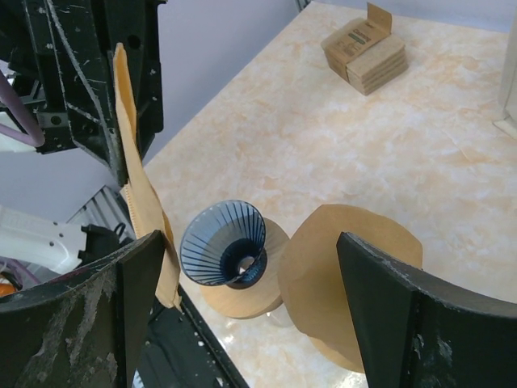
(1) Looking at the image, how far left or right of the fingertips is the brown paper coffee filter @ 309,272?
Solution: Right: 45 mm
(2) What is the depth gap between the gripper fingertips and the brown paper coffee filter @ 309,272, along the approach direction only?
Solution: 35 mm
